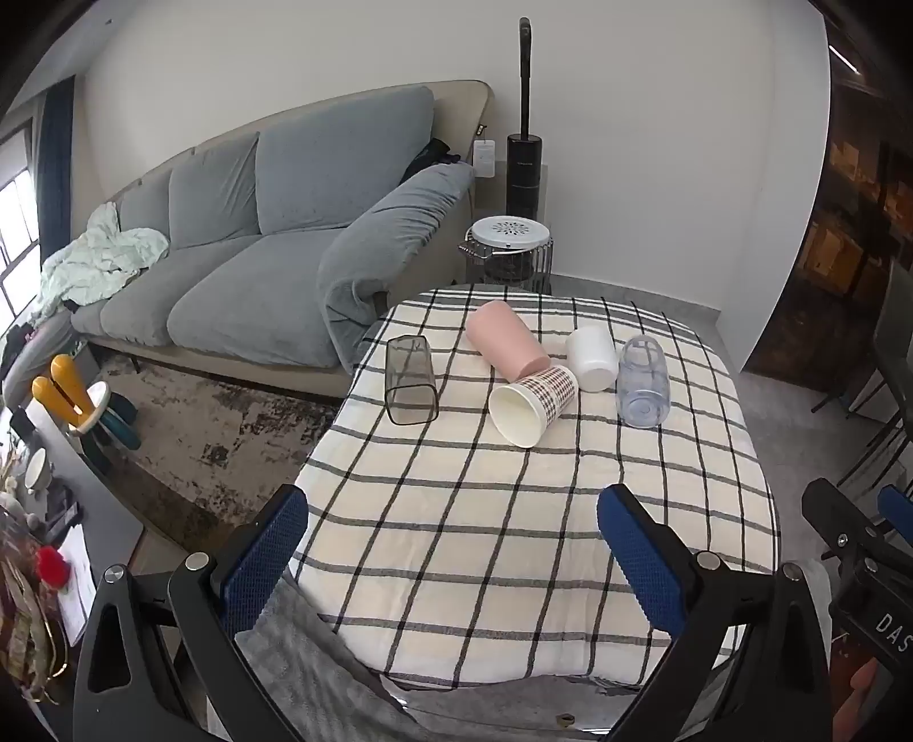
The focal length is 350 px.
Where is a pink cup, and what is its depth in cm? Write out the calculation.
Location: (505, 339)
Edge pixels: (485, 361), (527, 326)
Size in the image = √((527 − 485)² + (361 − 326)²) = 55 px
Real size ≈ 7.1 cm
Distance from the camera = focal length × real size ÷ size in the image = 350 × 7.1 ÷ 55 = 45.2 cm
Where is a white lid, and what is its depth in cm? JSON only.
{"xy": [510, 231], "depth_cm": 72.8}
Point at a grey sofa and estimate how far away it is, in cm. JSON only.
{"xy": [274, 228], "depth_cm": 118.1}
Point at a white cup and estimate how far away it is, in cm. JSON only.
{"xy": [594, 357], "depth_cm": 40.7}
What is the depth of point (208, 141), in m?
1.16
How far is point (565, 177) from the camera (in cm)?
112.8
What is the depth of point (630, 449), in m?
0.38
